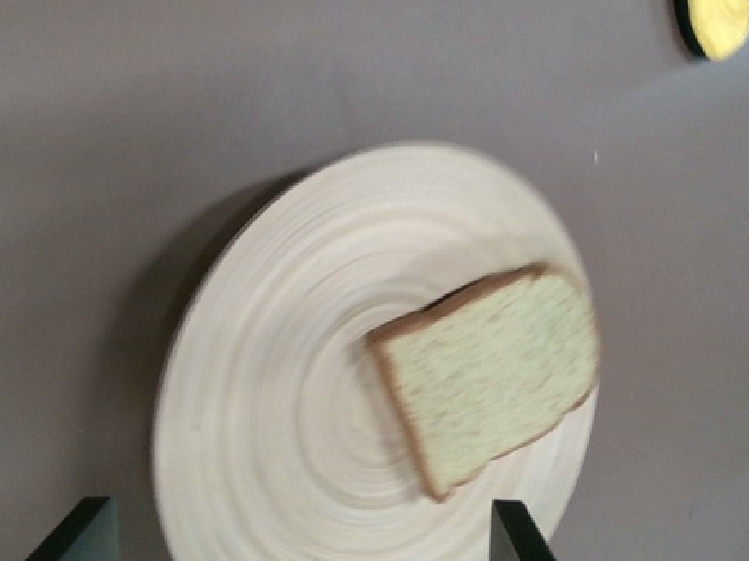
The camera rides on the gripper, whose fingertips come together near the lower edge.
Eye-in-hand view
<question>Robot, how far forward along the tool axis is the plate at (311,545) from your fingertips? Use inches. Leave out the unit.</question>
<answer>7.4</answer>
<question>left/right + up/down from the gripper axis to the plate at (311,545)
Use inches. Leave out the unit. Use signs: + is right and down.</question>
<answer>-0.3, 3.7</answer>
